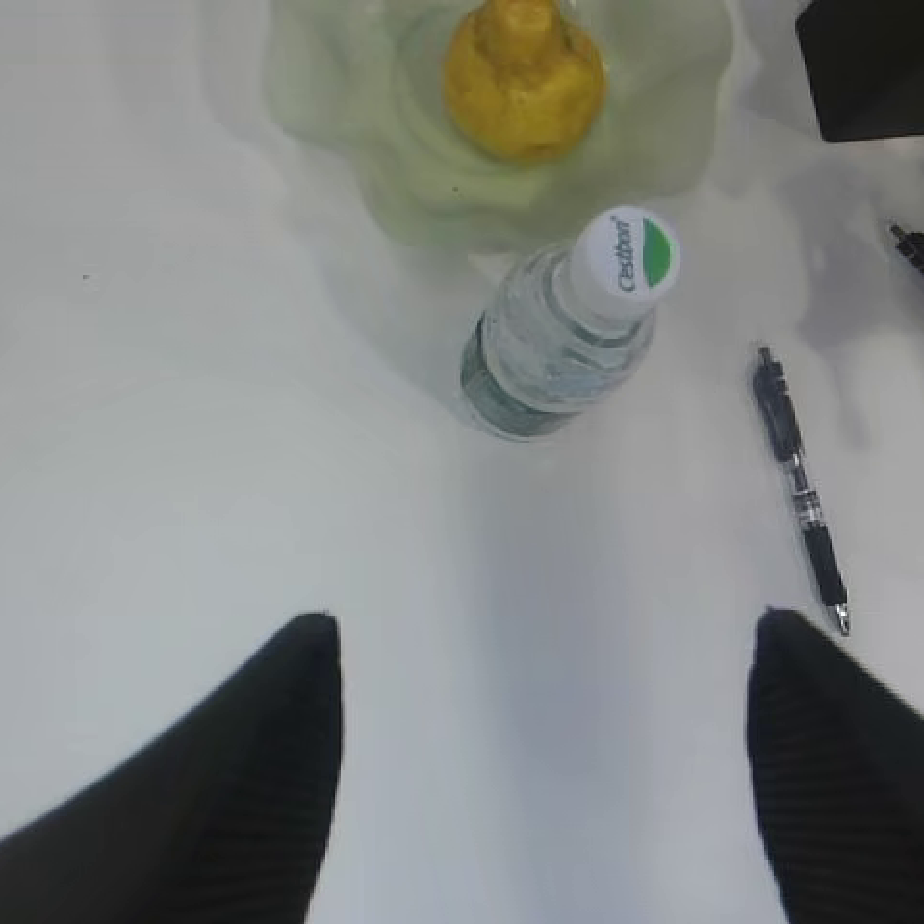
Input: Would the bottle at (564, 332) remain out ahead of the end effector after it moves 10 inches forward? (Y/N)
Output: N
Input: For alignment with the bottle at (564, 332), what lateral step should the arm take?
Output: right by 0.3 inches
